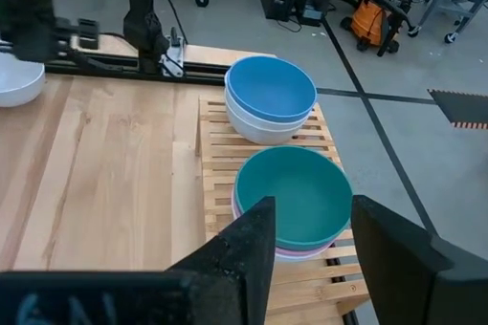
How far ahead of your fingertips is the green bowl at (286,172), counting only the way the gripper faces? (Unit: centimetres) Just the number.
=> 30.7
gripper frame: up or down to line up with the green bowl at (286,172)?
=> down
